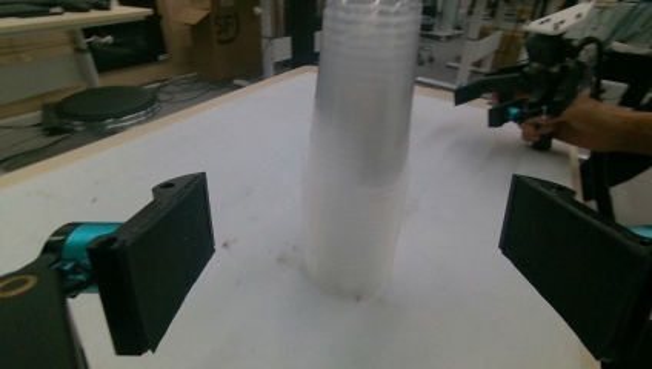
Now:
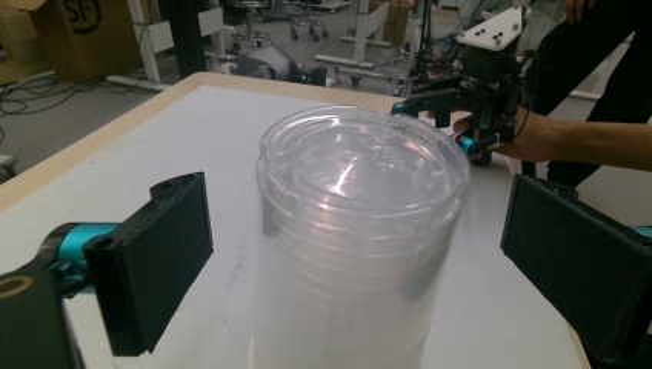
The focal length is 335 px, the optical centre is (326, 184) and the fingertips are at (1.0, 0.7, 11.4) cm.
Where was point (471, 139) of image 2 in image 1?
[519, 108]
